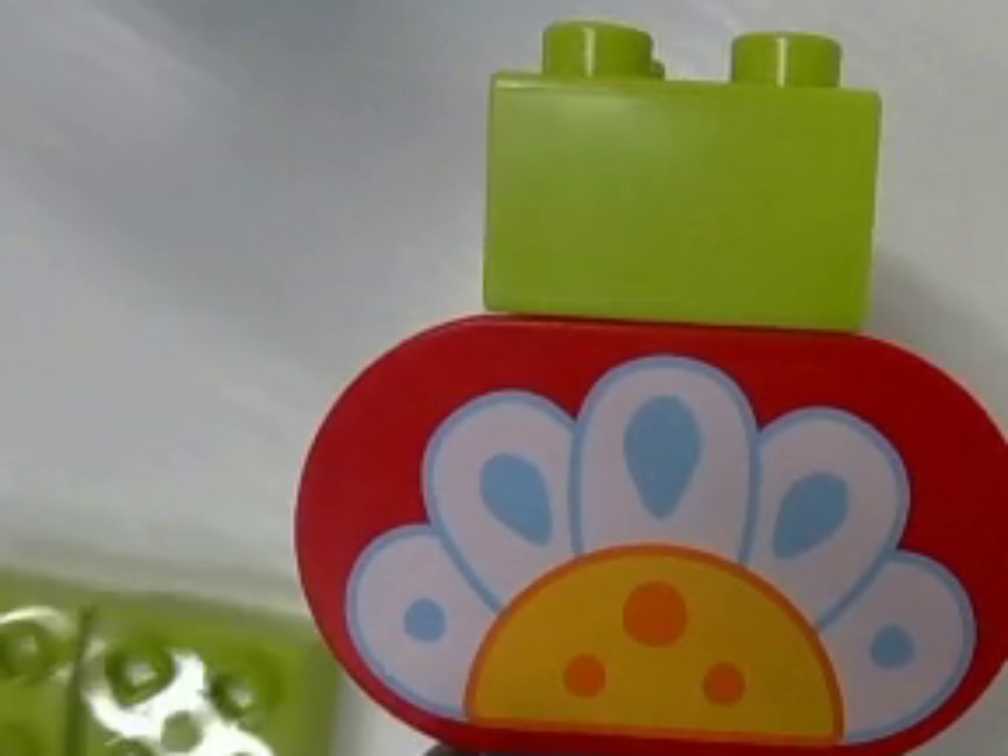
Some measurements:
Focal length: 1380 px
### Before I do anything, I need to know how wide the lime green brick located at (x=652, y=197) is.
20 mm

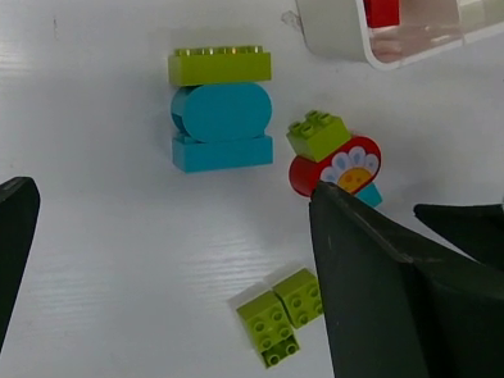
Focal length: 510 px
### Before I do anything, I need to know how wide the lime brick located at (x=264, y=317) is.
31 mm

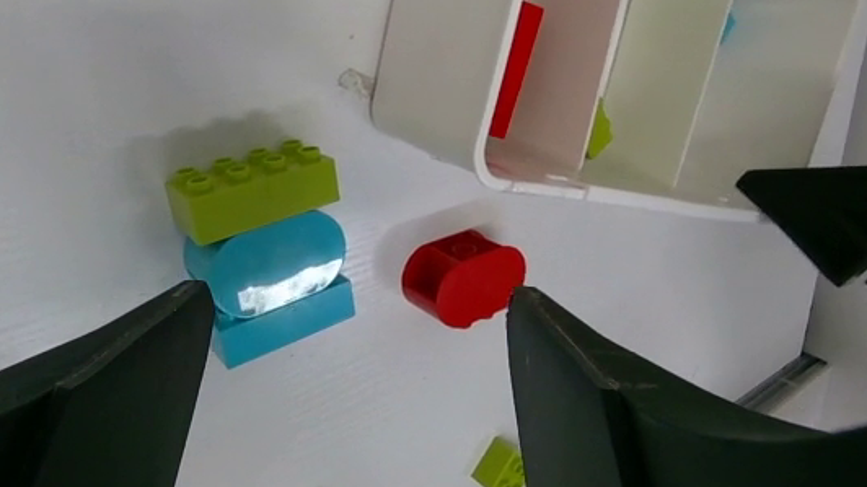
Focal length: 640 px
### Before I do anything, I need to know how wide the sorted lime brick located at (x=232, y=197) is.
27 mm

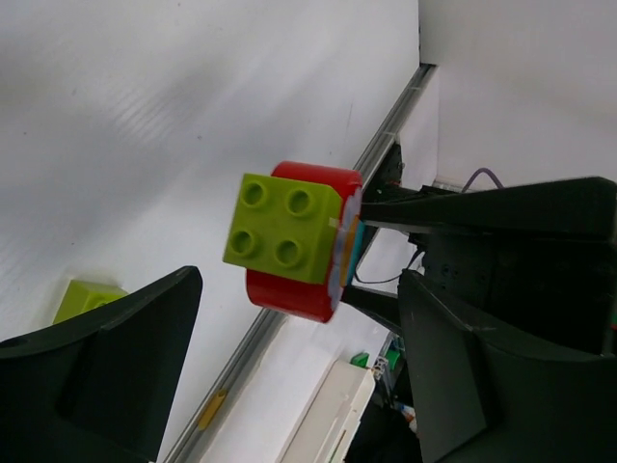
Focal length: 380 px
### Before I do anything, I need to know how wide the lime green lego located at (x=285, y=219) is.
34 mm

